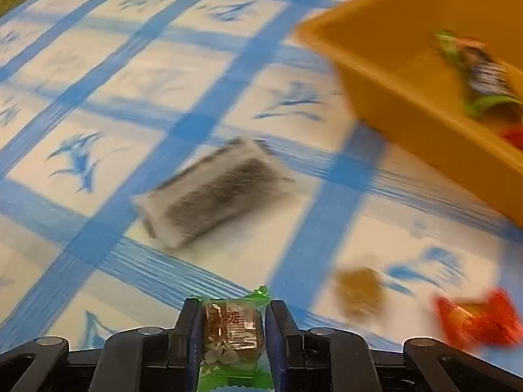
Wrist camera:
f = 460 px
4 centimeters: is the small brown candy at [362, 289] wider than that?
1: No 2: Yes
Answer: 1: No
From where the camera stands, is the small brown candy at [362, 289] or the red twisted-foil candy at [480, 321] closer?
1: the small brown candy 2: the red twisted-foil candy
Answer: 2: the red twisted-foil candy
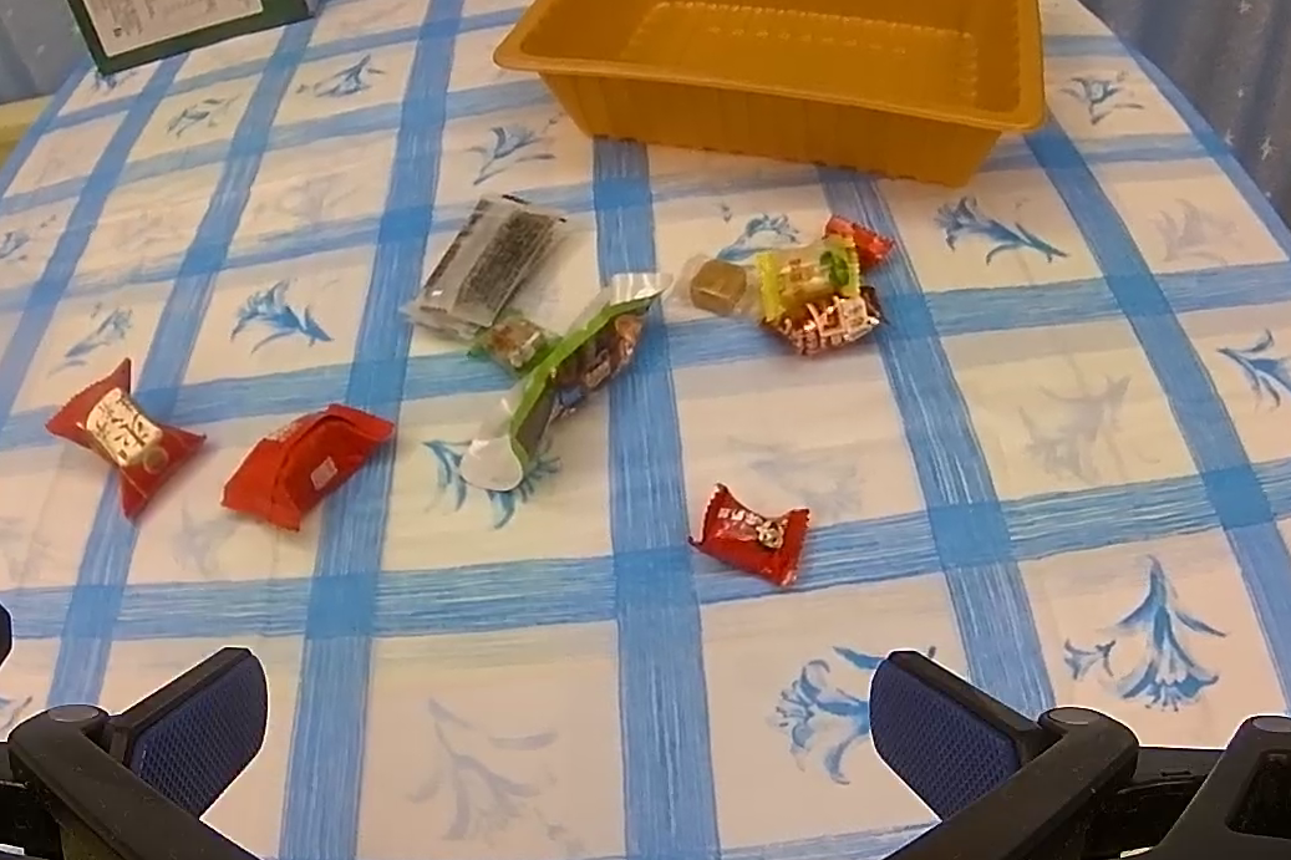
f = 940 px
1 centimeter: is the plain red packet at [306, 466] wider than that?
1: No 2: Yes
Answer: 2: Yes
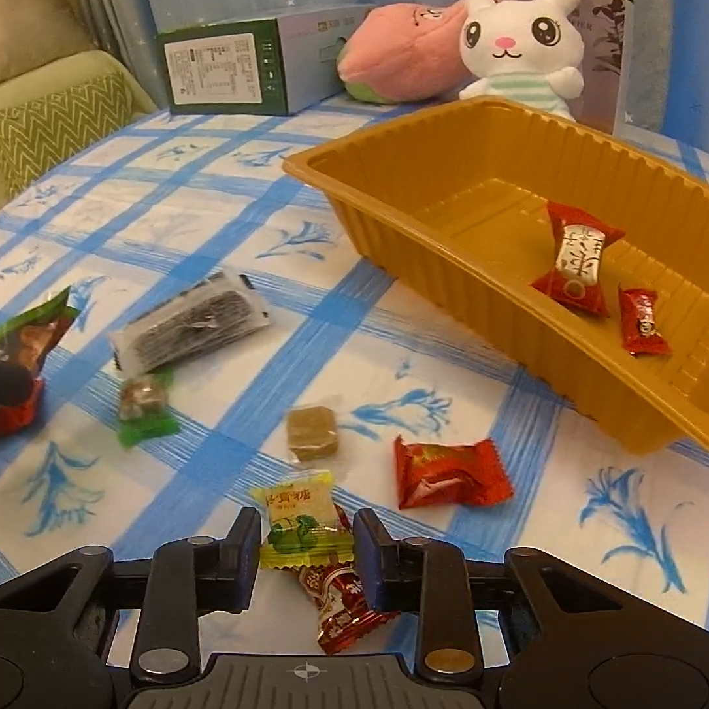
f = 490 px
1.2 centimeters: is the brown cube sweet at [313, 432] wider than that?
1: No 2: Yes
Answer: 2: Yes
